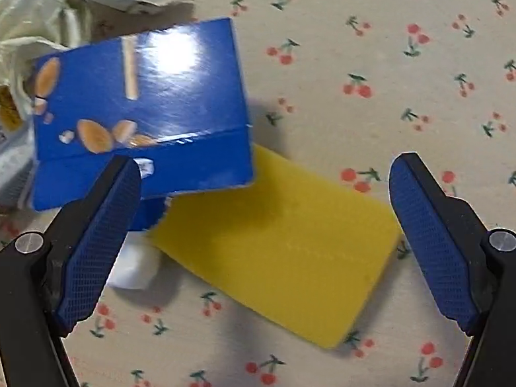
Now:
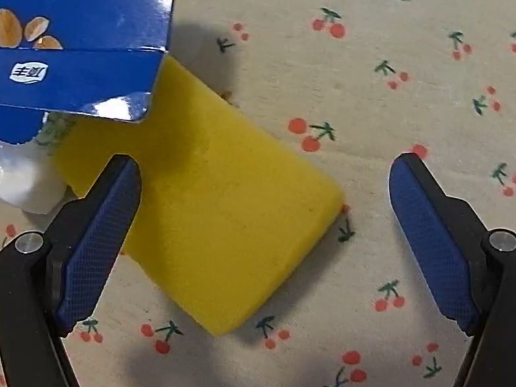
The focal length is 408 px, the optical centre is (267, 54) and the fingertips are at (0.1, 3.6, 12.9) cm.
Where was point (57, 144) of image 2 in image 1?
[154, 224]
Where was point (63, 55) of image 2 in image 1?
[159, 148]
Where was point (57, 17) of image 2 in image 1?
[141, 118]
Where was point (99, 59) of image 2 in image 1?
[193, 145]
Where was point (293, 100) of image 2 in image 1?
[341, 155]
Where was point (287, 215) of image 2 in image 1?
[356, 248]
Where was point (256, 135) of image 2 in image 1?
[317, 187]
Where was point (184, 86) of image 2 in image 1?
[259, 155]
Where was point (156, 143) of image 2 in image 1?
[244, 203]
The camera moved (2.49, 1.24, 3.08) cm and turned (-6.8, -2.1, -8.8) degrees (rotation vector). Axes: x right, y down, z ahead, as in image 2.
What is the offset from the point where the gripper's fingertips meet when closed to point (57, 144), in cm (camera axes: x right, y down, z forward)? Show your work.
Match in image 1: (154, 224)
Lens distortion: too large to triangulate
Estimated depth: about 12.8 cm
Right of the camera: about -7.4 cm
Down from the camera: about 3.2 cm
Offset = (right, down, depth) - fingertips = (-7.4, 3.2, 12.8) - (0.1, 3.6, 12.9) = (-7.5, -0.4, -0.1) cm
Would closing now pinch that exact spot? no
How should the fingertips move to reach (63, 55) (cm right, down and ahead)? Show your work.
Match in image 1: (159, 148)
Lens distortion: too large to triangulate
Estimated depth: about 11.3 cm
Right of the camera: about -6.2 cm
Down from the camera: about 0.0 cm
Offset = (right, down, depth) - fingertips = (-6.2, 0.0, 11.3) - (0.1, 3.6, 12.9) = (-6.3, -3.6, -1.6) cm
Would closing now pinch that exact spot? no
